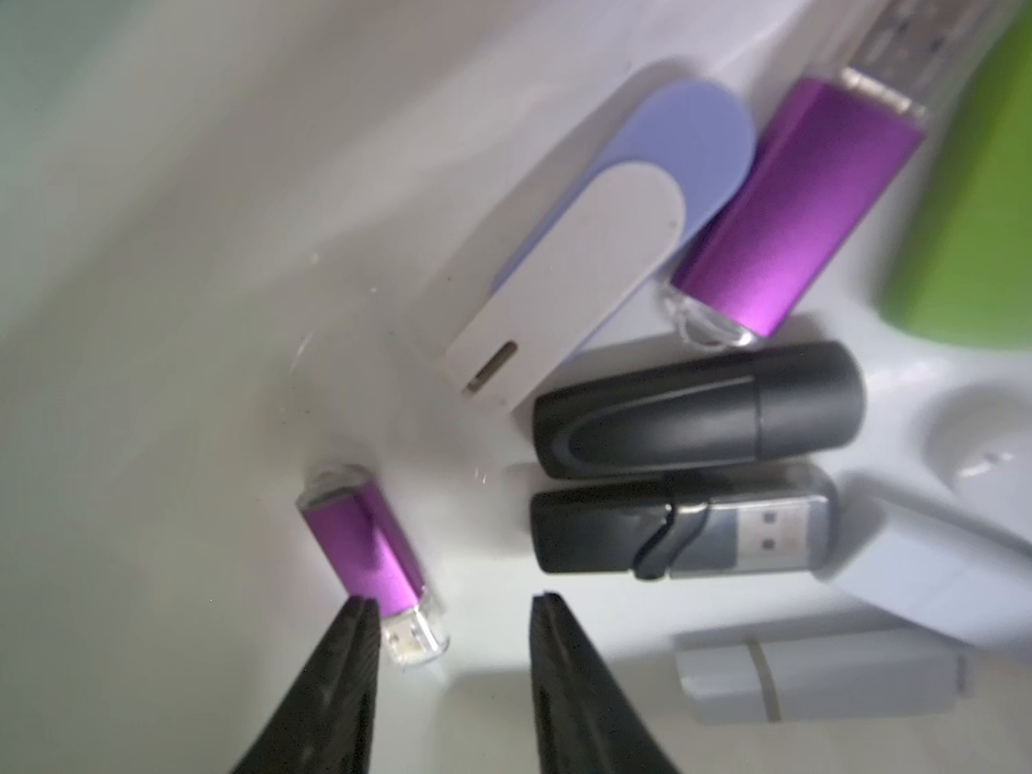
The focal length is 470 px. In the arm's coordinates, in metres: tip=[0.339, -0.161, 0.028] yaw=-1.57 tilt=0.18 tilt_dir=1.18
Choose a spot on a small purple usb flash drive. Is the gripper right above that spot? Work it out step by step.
Small purple usb flash drive: at (366, 554)
Where the gripper would land: (472, 542)
Offset right in the image ~ -0.026 m
Offset up in the image ~ -0.003 m
Image right, in the arm's axes = (cos(yaw), sin(yaw)) = (cos(-1.57), sin(-1.57)) = (0.001, -1.000)
Image up, in the arm's axes = (-sin(yaw), cos(yaw)) = (1.000, 0.001)
Move = offset right * image right + offset up * image up = -0.026 * (0.001, -1.000) + (-0.003) * (1.000, 0.001) = (-0.003, 0.026) m
Target = tip + move = (0.339, -0.161) + (-0.003, 0.026) = (0.336, -0.135) m
Distance to move = sqrt((-0.003)**2 + 0.026**2) = 0.026 m
Lined up (within 0.02 m)? 0.026 >= 0.02, so no
